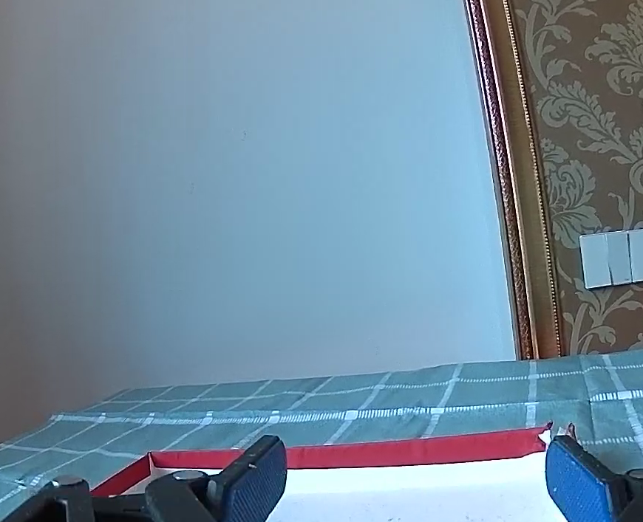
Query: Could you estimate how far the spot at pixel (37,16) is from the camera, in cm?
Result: 102.3 cm
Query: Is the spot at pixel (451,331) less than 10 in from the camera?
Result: No
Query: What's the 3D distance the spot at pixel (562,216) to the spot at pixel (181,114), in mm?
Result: 685 mm
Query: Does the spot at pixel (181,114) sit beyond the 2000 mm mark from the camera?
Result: No
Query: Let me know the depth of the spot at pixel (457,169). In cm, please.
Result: 87.9 cm
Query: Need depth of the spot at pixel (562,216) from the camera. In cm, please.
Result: 81.1 cm
